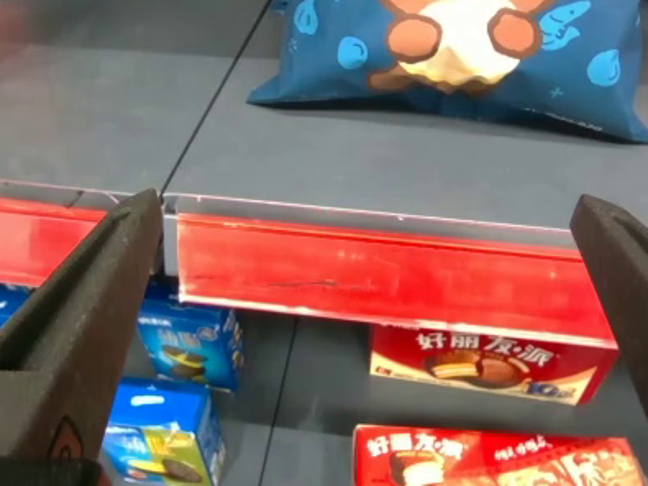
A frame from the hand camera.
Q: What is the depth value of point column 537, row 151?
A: 272 mm
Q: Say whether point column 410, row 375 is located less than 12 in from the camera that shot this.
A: no
